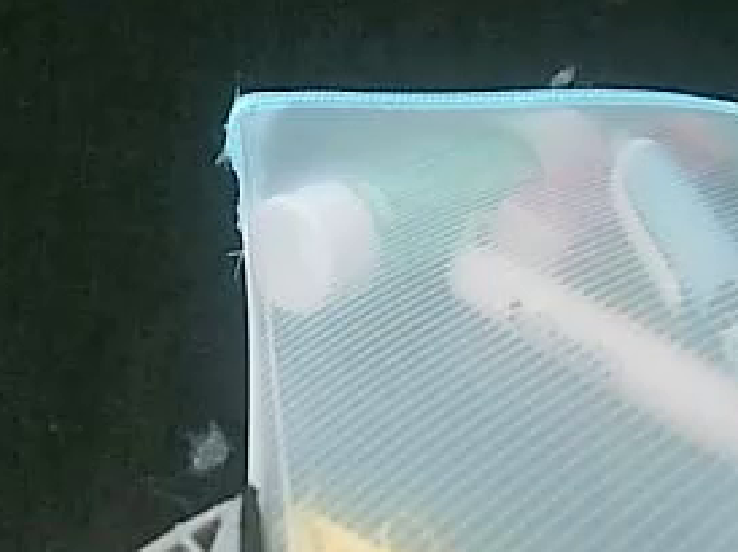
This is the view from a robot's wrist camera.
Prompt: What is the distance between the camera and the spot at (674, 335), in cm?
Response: The spot at (674, 335) sits about 21.4 cm away.

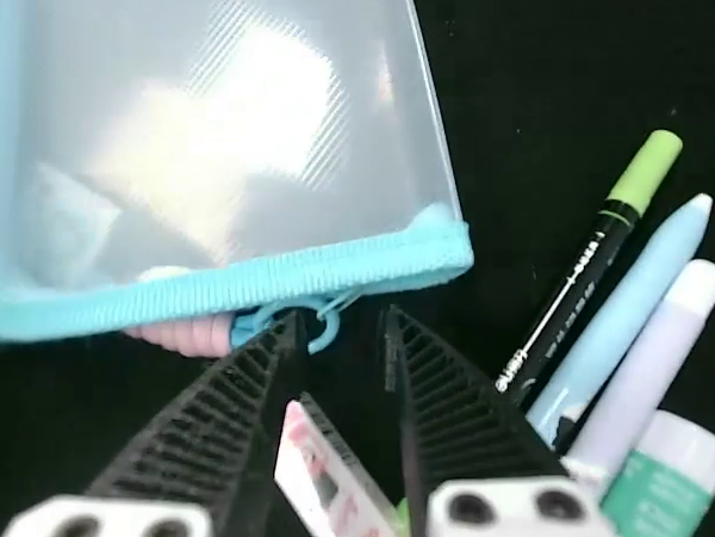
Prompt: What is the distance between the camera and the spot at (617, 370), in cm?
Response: The spot at (617, 370) sits about 14.4 cm away.

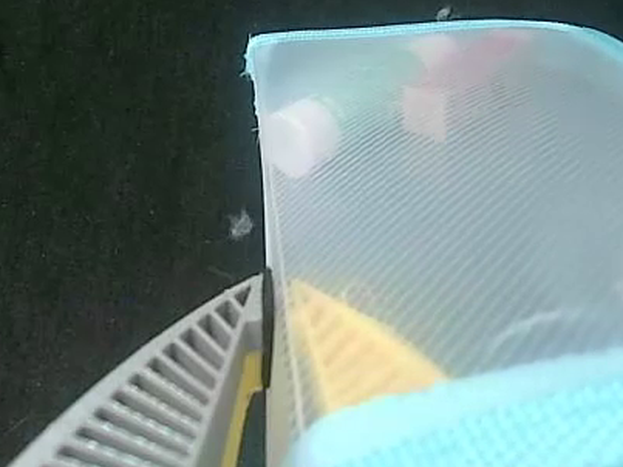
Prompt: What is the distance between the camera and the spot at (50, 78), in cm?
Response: The spot at (50, 78) sits about 25.0 cm away.

